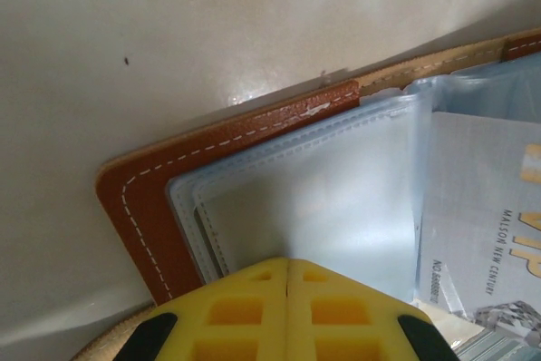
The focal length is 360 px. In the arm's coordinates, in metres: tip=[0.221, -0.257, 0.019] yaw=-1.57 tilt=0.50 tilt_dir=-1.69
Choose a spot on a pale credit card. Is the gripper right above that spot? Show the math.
Pale credit card: at (494, 226)
Spot straight below the gripper: (275, 259)
Gap right in the picture ≈ 0.052 m
Gap up in the picture ≈ 0.011 m
Picture right, in the arm's axes = (cos(yaw), sin(yaw)) = (cos(-1.57), sin(-1.57)) = (0.001, -1.000)
Picture up, in the arm's axes = (-sin(yaw), cos(yaw)) = (1.000, 0.001)
Move = gap right × picture right + gap up × picture up = 0.052 × (0.001, -1.000) + 0.011 × (1.000, 0.001) = (0.011, -0.052) m
Goal = tip + move = (0.221, -0.257) + (0.011, -0.052) = (0.232, -0.309) m
Length of the move = √(0.011² + (-0.052)²) = 0.053 m
Lined up (within 0.02 m)? 0.053 ≥ 0.02, so no
